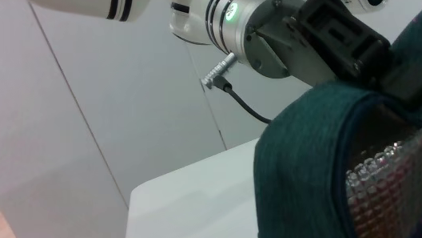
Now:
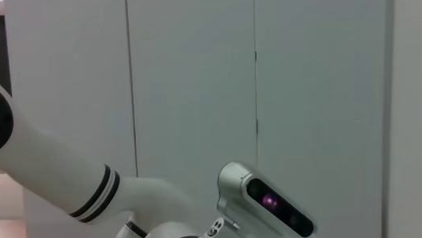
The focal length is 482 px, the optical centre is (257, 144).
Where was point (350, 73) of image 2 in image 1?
out of view
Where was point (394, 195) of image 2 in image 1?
hidden
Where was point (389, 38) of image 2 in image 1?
out of view
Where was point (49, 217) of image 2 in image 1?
[15, 180]
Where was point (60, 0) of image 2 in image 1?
out of view
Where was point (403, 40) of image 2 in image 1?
out of view
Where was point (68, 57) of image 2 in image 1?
out of view
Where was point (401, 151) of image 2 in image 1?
out of view
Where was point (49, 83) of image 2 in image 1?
out of view
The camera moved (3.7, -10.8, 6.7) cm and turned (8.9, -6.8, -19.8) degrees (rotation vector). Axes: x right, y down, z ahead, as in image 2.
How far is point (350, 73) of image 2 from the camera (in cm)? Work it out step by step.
Same point in image 1: out of view, so can't triangulate
Estimated depth ≈ 128.3 cm
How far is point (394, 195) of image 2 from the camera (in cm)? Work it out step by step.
Same point in image 1: hidden, so can't triangulate
Estimated depth ≈ 125.9 cm
